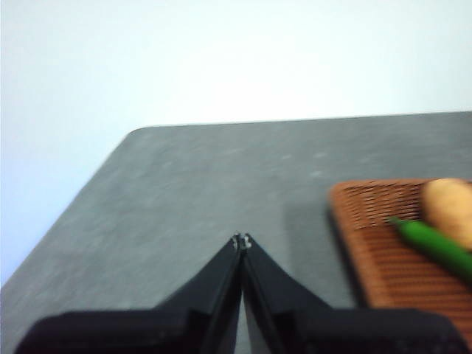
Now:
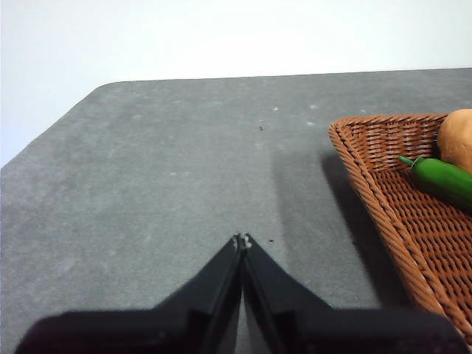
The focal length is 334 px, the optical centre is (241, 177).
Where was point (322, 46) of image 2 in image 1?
[328, 95]
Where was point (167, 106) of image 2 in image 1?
[191, 153]
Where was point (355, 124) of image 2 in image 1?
[351, 188]
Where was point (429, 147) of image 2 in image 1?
[417, 206]
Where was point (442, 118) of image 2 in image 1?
[427, 183]
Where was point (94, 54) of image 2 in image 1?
[126, 104]
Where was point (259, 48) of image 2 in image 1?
[271, 97]
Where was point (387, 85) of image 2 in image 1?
[387, 131]
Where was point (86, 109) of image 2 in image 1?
[122, 156]
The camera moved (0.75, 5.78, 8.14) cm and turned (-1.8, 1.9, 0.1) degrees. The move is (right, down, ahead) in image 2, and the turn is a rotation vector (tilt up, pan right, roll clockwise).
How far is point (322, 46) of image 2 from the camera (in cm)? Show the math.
In image 1: (328, 95)
Lens distortion: small
Corrected for the turn = (328, 95) rotated by (1.8, -1.9, -0.1) degrees = (317, 84)
Disparity in y = 84 - 46 = 38 px
Pixels from centre = 84 - 177 = -93 px
Depth = (focal length × move down - pixels from centre × move ahead) / disparity = (334 × 5.78 - (-93) × 8.14) / 38 = (1930.52 - (-757.02)) / 38 = 2687.54 / 38 = 70.7 cm
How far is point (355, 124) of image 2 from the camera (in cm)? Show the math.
In image 1: (351, 188)
Lens distortion: small
Corrected for the turn = (351, 188) rotated by (1.8, -1.9, -0.1) degrees = (339, 177)
Disparity in y = 177 - 124 = 53 px
Pixels from centre = 177 - 177 = 0 px
Depth = (focal length × move down - pixels from centre × move ahead) / disparity = (334 × 5.78 - 0 × 8.14) / 53 = (1930.52 - 0) / 53 = 1930.52 / 53 = 36.4 cm
